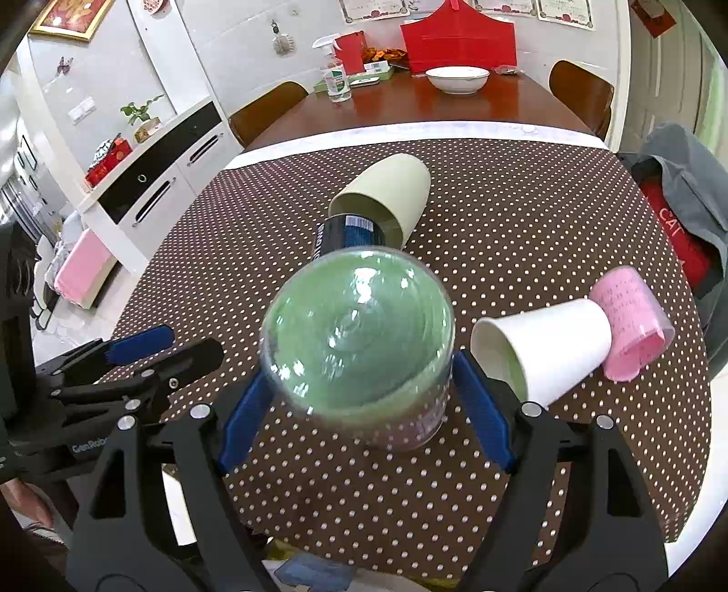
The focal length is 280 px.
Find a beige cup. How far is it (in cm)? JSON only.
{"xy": [390, 194], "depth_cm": 22.7}
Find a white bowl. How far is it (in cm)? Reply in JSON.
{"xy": [451, 79], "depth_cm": 51.3}
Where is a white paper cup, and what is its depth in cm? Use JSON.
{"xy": [542, 352], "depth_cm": 12.1}
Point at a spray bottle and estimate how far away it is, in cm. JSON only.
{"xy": [335, 74], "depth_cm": 62.7}
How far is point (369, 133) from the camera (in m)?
0.474
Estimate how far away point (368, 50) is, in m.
0.864
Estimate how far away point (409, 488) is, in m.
0.148
